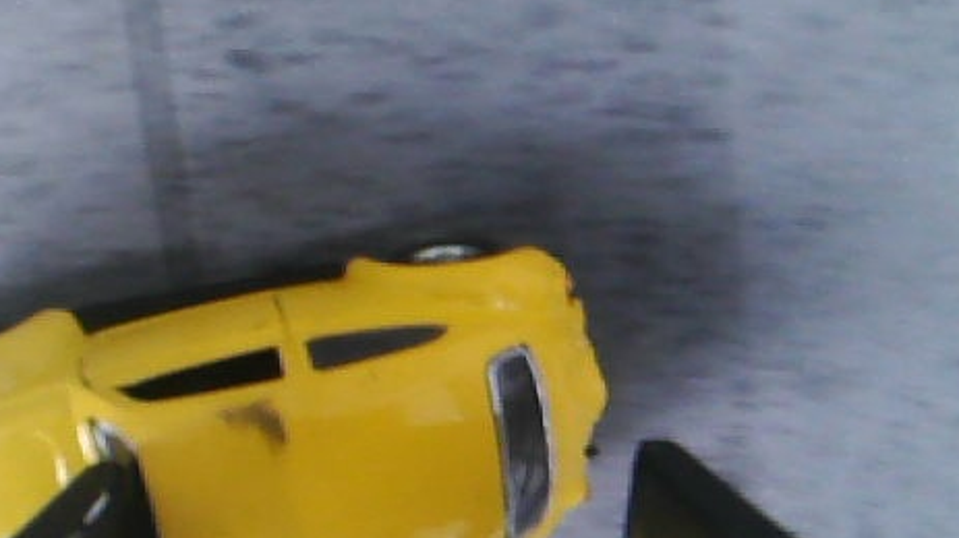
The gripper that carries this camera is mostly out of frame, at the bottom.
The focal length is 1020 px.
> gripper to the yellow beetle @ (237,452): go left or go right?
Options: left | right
left
